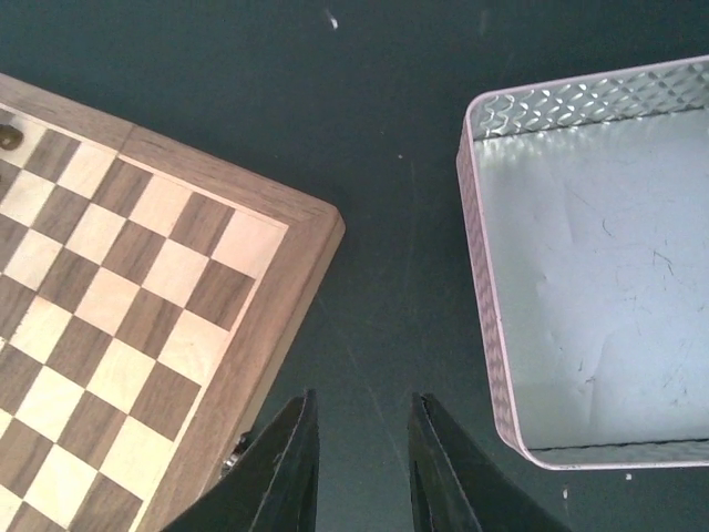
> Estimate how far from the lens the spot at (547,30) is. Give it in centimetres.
27 centimetres
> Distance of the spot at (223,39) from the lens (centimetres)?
30 centimetres
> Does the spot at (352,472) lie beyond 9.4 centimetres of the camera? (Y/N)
Y
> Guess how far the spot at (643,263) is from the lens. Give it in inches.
9 inches
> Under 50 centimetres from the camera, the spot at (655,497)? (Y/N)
Y
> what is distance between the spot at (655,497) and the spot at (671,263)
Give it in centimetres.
11 centimetres
